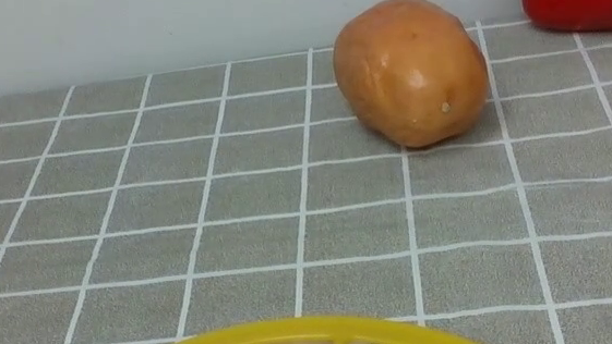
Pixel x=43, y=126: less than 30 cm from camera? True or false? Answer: false
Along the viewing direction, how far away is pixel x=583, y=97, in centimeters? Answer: 47.4 cm
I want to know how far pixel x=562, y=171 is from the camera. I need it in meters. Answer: 0.427 m
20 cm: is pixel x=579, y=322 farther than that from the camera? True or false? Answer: true
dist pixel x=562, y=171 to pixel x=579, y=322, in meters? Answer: 0.096 m
